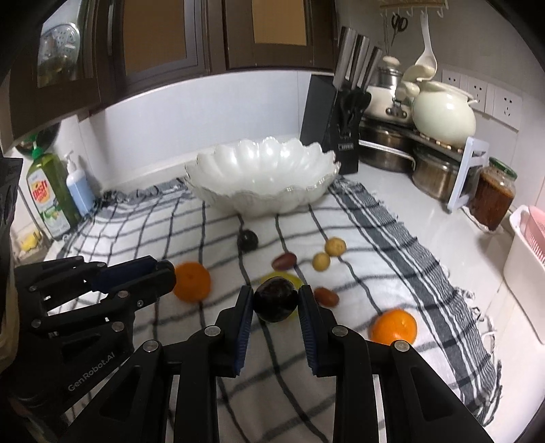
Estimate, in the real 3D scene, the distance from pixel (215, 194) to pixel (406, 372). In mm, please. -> About 276 mm, straight-line.
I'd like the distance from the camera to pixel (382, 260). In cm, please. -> 24.9 cm.
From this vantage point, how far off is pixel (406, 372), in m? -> The depth is 0.049 m.
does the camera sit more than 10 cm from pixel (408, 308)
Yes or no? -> Yes
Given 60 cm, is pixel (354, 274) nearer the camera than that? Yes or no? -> Yes
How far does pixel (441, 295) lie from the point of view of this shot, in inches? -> It's 7.7 in away.
